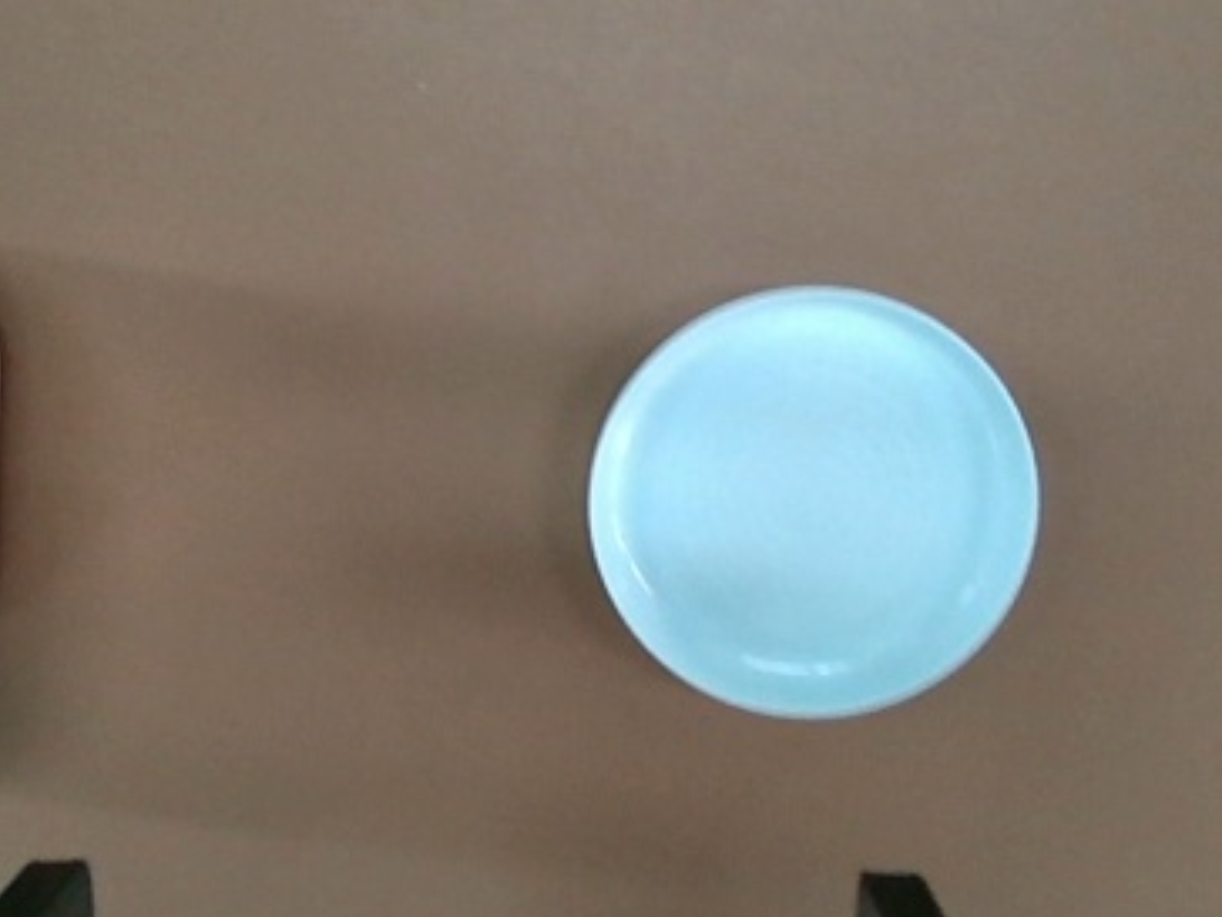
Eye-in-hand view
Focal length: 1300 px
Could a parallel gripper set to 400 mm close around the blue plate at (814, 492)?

yes

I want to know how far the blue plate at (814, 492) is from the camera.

55.0 cm

